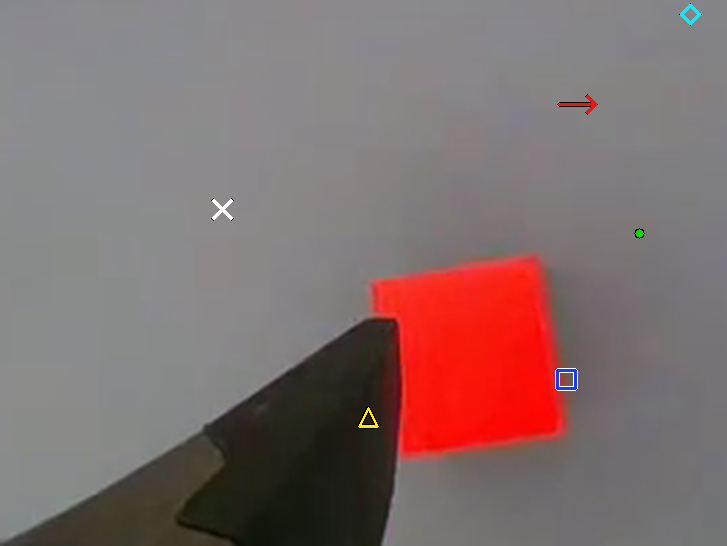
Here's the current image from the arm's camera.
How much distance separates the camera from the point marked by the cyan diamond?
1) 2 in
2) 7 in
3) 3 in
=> 2
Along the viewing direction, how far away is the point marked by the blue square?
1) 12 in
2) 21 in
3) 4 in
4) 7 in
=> 4
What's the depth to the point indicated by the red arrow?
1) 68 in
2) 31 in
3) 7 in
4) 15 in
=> 3
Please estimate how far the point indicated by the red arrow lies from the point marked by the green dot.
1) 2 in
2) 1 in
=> 2
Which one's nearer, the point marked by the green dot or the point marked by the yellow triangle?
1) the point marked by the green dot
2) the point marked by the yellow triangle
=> 2
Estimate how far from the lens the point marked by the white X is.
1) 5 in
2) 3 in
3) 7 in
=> 3
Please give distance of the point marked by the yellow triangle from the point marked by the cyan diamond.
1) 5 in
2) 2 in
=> 1
